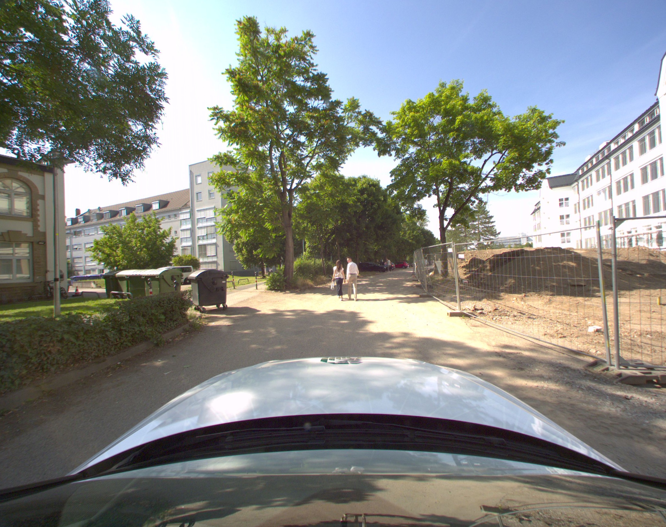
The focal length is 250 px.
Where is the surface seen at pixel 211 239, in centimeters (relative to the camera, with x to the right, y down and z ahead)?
(-2187, -381, 4301)

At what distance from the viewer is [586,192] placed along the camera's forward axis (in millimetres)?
49845

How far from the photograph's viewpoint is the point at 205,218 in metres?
43.4

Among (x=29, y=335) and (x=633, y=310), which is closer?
(x=29, y=335)

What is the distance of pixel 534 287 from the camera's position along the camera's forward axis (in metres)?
11.4

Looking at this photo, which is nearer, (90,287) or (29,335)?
(29,335)

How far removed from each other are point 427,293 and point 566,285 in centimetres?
635

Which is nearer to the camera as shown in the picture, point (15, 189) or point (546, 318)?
point (546, 318)

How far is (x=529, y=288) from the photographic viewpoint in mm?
11362

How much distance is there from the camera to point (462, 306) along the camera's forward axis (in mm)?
7942

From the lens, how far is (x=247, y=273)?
46182 millimetres

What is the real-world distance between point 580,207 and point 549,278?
6160 cm

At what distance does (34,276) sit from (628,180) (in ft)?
216

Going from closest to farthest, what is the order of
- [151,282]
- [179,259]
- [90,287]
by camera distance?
[151,282] → [90,287] → [179,259]

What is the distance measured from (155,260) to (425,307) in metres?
34.2

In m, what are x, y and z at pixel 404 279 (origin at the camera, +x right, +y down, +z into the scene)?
(5.12, 1.29, 19.19)

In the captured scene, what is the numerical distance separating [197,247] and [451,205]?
4210 cm

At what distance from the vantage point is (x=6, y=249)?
45.6 ft

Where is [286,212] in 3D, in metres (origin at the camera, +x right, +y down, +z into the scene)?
(-2.92, -2.77, 14.27)

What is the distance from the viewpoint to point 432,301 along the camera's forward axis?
9.19 metres

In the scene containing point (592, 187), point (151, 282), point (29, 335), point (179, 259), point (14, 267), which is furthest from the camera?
point (592, 187)

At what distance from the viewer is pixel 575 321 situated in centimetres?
553

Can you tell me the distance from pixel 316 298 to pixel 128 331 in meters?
7.35
